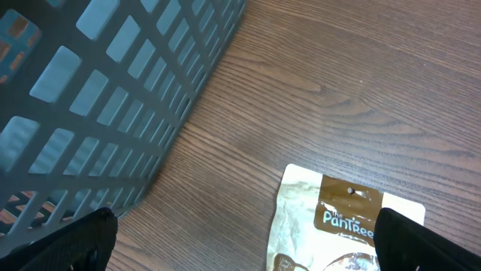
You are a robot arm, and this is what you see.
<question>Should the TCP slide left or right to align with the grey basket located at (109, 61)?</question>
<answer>Aligning the TCP with the grey basket requires a shift to the left.</answer>
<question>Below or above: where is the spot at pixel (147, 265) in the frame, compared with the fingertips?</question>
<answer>In the frame, the spot at pixel (147, 265) is below the fingertips.</answer>
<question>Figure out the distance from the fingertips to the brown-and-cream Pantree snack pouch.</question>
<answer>The straight-line distance between the gripper tips and the brown-and-cream Pantree snack pouch is 199 millimeters.</answer>
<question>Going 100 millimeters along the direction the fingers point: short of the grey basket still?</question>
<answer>no</answer>
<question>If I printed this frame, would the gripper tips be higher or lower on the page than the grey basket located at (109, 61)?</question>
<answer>In the frame, the gripper tips appear lower than the grey basket located at (109, 61).</answer>
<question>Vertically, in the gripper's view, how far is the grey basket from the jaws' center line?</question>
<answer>The vertical component of the grey basket's offset from the gripper axis, in the wrist image, is 50 millimeters up.</answer>
